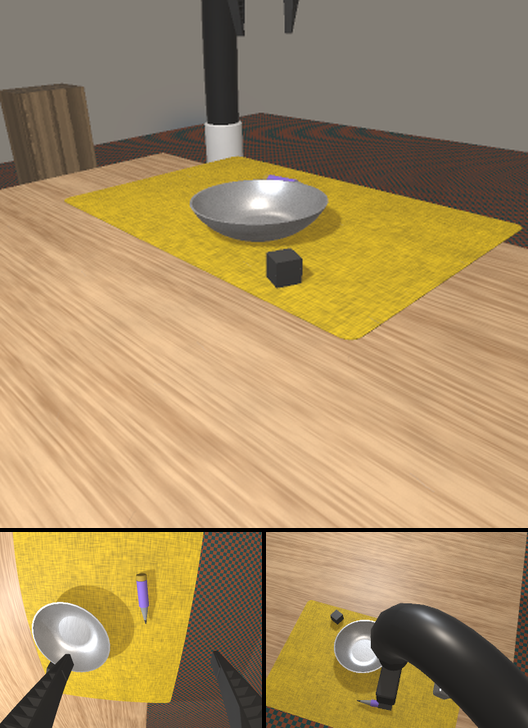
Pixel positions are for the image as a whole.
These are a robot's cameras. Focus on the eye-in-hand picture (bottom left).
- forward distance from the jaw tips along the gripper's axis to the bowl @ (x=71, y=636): 22.1 centimetres.
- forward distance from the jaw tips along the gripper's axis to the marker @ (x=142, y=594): 20.6 centimetres.
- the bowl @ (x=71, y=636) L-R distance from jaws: Left 16.8 centimetres.
